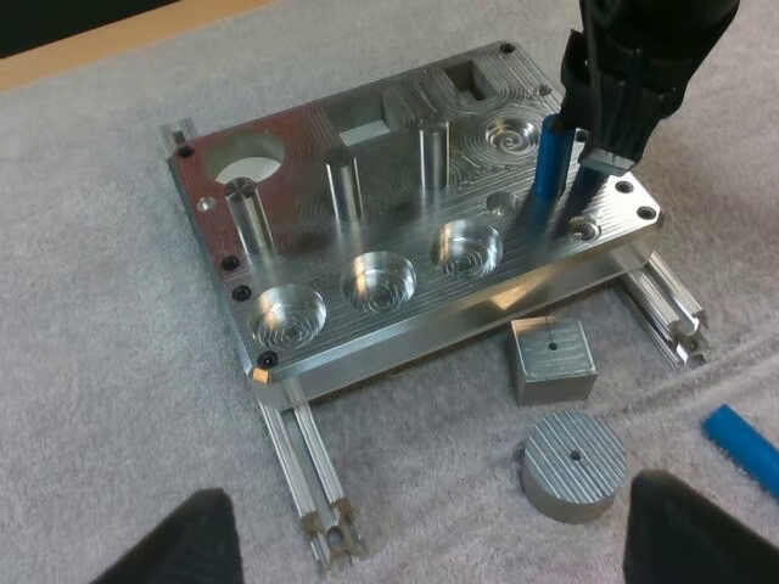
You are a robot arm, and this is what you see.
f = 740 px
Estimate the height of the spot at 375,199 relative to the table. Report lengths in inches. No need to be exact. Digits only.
2
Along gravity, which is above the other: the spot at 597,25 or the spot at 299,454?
spot at 597,25
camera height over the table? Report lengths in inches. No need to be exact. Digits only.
15
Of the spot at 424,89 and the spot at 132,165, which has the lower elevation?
spot at 132,165
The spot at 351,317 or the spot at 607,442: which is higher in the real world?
spot at 351,317
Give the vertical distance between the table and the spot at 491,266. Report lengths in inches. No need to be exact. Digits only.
2
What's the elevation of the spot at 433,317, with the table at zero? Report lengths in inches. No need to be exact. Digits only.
2
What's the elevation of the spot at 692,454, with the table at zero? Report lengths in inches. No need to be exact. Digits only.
0
